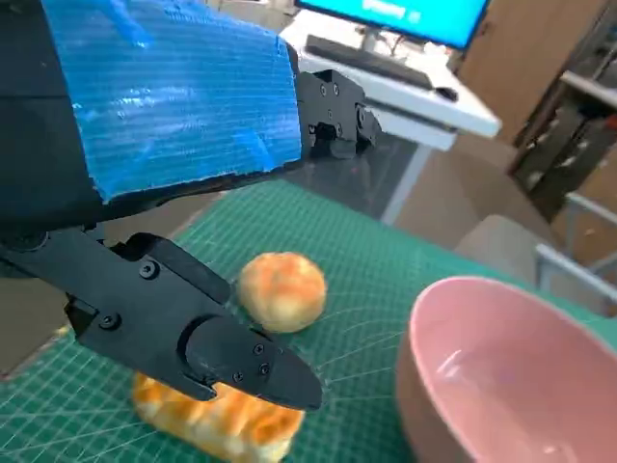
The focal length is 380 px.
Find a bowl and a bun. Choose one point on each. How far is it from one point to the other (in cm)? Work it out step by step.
Bowl: pixel (501, 377), depth: about 33.4 cm
Bun: pixel (281, 290), depth: about 31.2 cm
Offset across the image: about 21.0 cm
Depth offset = 33.4 - 31.2 = 2.2 cm
Straight-line distance = sqrt(offset across the image^2 + depth offset^2) = sqrt(21.0^2 + 2.2^2) = 21.1 cm
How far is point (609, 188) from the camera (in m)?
2.176
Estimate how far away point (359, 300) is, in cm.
39.7
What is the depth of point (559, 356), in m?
0.318
